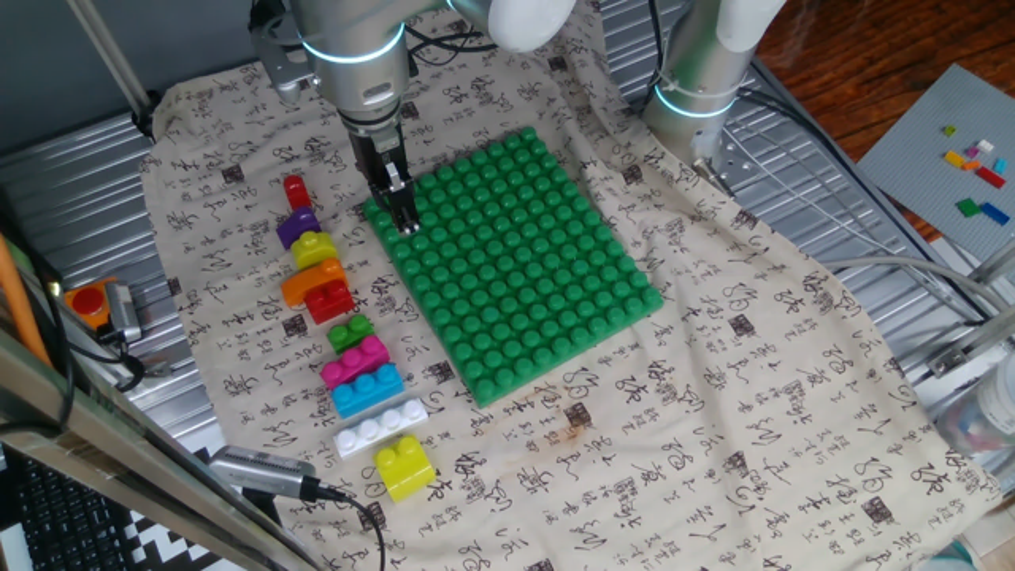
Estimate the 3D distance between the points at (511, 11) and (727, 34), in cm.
43.4
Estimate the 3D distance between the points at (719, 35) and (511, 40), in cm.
42.0
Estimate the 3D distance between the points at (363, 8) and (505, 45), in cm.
12.6
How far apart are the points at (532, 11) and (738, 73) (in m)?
0.506
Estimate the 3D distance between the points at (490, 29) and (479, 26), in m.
0.019
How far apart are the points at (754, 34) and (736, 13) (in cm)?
7.3
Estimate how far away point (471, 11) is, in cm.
64.0
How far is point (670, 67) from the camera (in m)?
1.037
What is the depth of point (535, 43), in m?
0.657
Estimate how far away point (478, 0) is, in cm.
62.4
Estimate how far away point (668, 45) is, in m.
1.029
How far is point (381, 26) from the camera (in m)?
0.660
